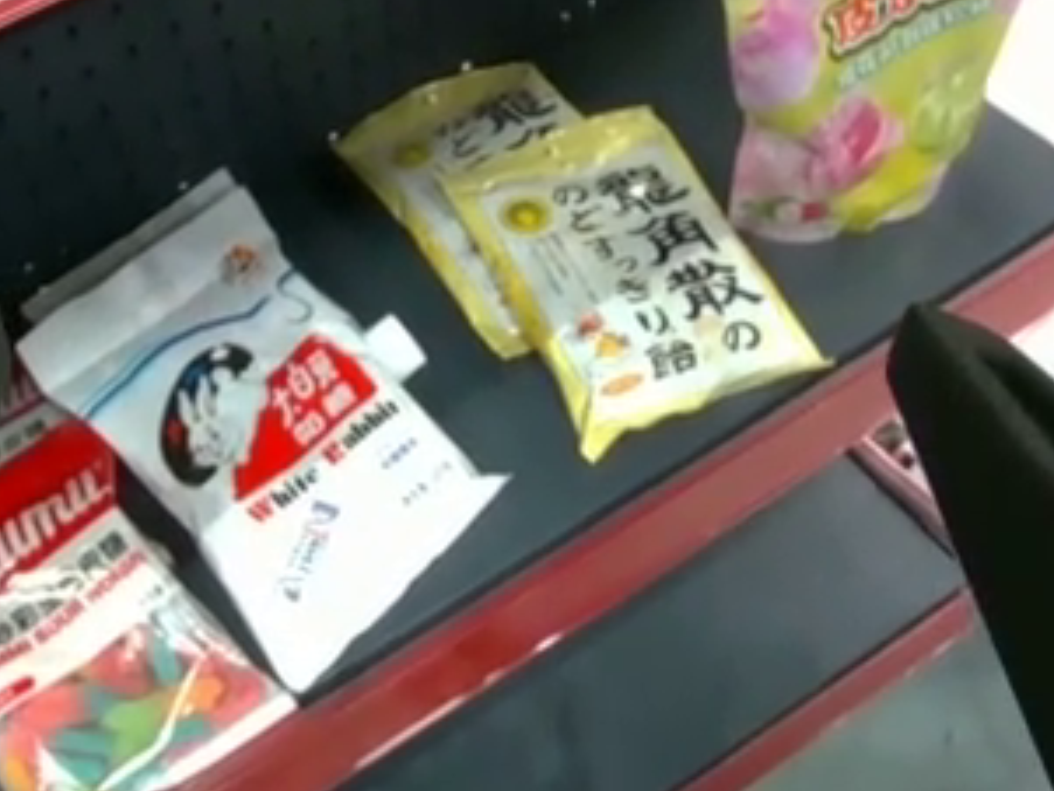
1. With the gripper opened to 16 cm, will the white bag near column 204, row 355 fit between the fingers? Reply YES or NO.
YES
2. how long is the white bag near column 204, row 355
21 cm
